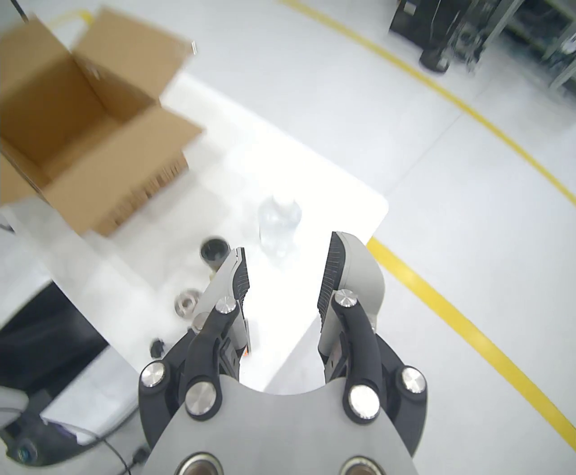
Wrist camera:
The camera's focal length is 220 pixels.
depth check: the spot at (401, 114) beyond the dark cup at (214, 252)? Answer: yes
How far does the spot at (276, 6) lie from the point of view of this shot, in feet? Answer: 6.3 feet
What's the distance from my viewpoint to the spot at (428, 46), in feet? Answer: 5.7 feet
